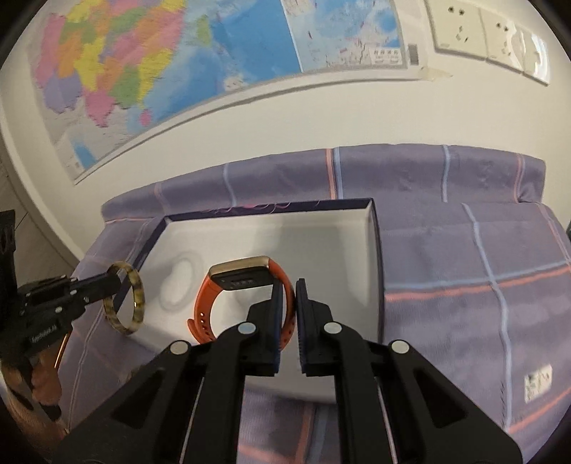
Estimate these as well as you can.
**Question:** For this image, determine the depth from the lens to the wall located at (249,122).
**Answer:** approx. 28.7 cm

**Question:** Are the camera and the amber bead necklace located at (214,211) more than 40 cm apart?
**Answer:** no amber bead necklace visible

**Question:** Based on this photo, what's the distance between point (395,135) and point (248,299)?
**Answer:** approx. 27.7 cm

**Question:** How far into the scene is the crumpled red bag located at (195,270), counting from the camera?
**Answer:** crumpled red bag not found

